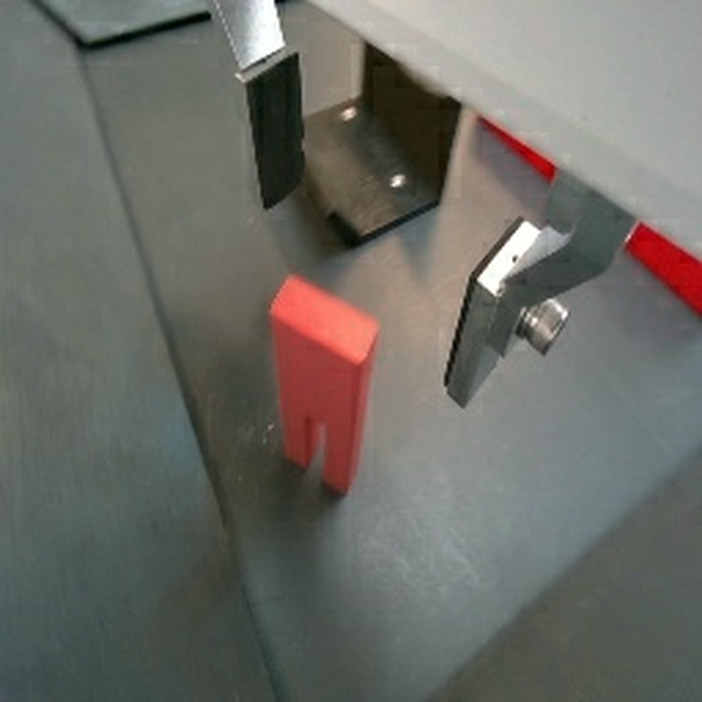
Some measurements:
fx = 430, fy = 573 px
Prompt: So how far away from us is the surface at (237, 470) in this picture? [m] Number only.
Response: 0.243

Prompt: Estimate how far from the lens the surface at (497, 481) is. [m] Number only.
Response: 0.246

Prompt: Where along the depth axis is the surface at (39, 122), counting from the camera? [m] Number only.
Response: 0.300

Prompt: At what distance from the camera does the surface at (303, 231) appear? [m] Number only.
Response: 0.326

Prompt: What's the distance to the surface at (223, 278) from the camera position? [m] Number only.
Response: 0.303

